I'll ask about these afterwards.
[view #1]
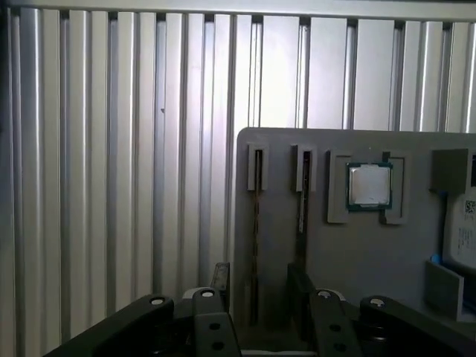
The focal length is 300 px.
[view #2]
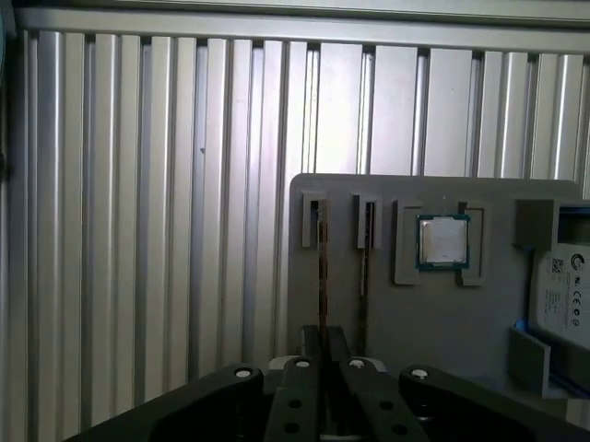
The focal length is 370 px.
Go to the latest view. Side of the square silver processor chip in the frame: right.
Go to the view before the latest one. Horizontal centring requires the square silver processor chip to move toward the left.
